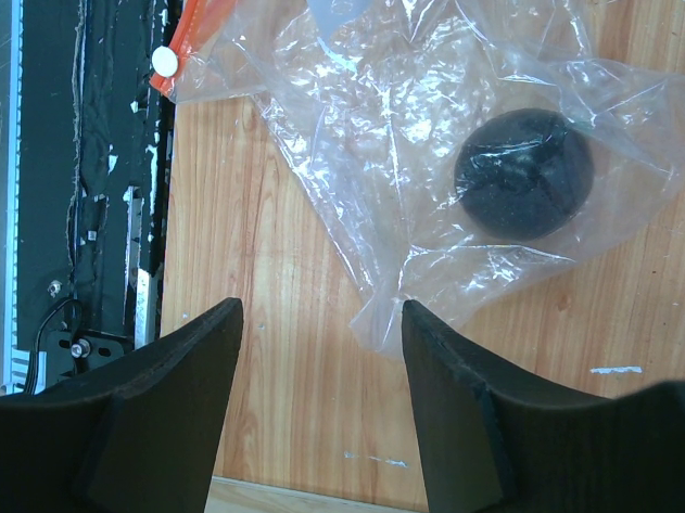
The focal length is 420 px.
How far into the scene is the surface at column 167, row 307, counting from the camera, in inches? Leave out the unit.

11.9

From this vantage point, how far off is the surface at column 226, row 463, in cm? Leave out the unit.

30.0

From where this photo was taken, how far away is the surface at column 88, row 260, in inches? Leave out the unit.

12.3

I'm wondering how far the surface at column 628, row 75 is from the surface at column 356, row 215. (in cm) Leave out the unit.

16.8

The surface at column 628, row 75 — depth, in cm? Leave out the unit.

22.9

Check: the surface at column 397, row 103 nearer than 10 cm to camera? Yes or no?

no

